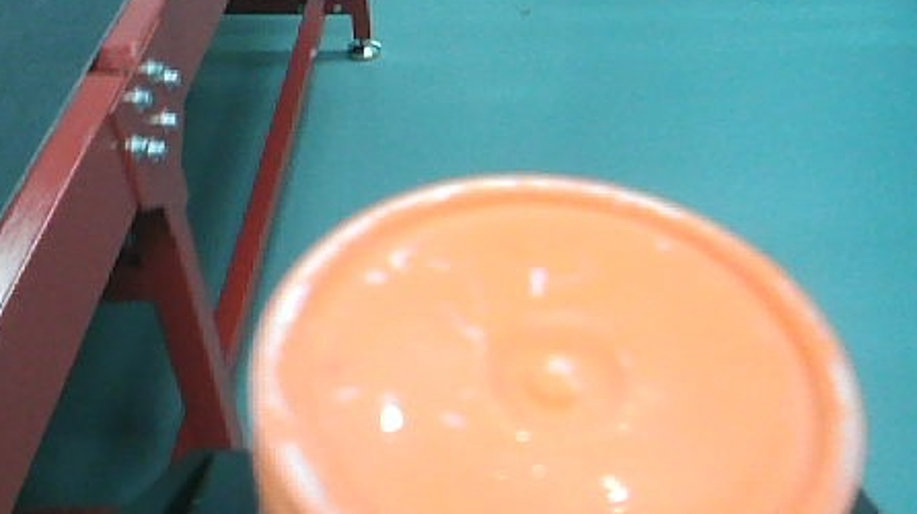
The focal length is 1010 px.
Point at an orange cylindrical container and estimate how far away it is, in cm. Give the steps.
Location: (560, 422)
Endpoints: (255, 468), (860, 468)
Size in pixels = 860 - 255 = 605 px
Real size ≈ 4.9 cm
Distance from the camera = focal length * real size / size in pixels = 1010 * 4.9 / 605 = 8.2 cm
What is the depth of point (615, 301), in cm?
9.0
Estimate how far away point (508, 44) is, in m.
2.685
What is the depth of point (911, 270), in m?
1.936
